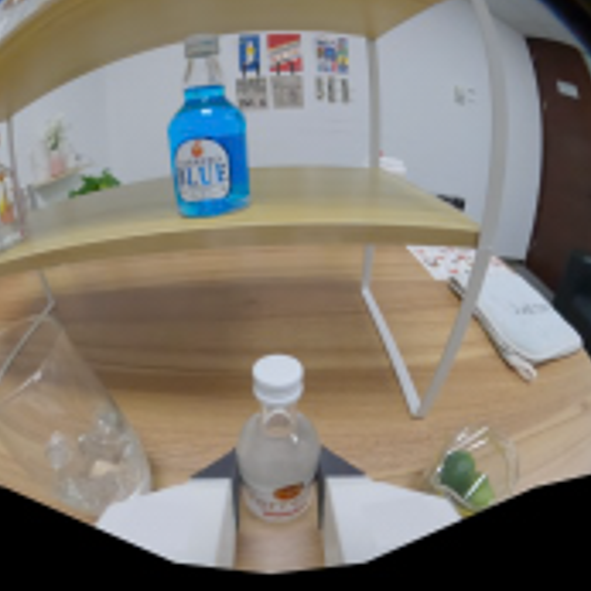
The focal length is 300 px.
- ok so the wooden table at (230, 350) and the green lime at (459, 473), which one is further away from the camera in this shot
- The wooden table
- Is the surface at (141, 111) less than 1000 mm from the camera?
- No
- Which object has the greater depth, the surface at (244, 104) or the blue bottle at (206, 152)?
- The surface at (244, 104)
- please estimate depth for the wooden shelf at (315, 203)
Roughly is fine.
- 158 mm
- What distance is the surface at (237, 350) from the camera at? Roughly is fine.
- 288 mm
